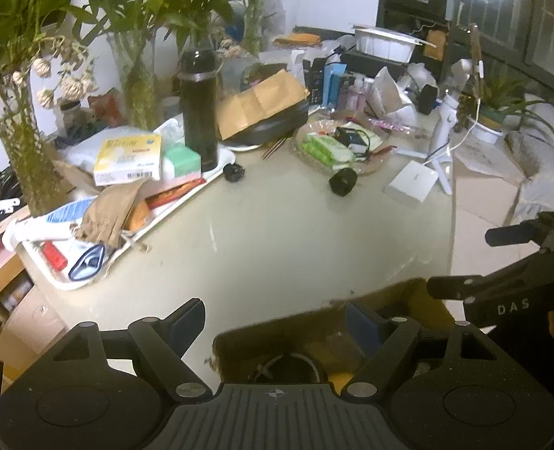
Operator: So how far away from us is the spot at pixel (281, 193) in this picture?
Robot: Close to 529 millimetres.
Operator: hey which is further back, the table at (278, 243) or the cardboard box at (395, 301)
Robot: The table, it's more distant.
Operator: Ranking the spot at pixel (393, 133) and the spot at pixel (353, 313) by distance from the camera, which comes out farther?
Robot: I think the spot at pixel (393, 133).
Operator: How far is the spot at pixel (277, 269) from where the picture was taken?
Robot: Roughly 398 millimetres from the viewpoint.
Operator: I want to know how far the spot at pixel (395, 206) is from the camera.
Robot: Maybe 519 millimetres.
